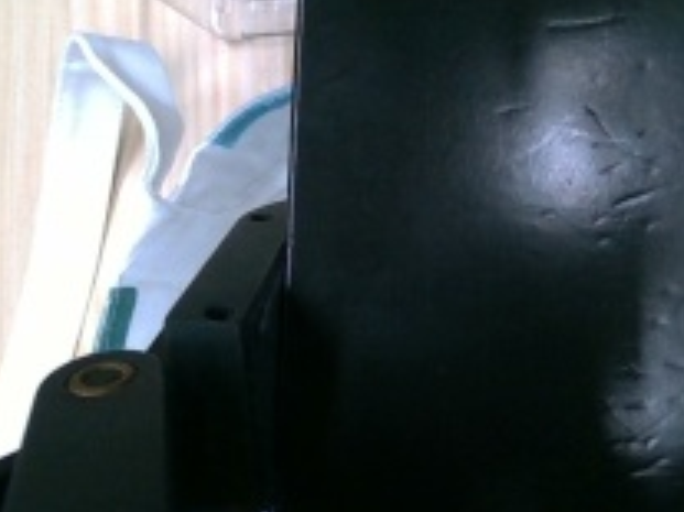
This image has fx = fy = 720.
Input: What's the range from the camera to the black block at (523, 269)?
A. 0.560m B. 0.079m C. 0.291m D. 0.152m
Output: B
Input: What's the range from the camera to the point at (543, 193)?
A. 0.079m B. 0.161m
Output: A
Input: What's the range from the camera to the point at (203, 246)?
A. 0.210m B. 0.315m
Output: A
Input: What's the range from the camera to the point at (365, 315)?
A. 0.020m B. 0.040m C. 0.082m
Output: C
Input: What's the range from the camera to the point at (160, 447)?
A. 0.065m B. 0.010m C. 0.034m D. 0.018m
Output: A
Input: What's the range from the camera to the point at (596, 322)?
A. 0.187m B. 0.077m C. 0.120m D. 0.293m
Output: B
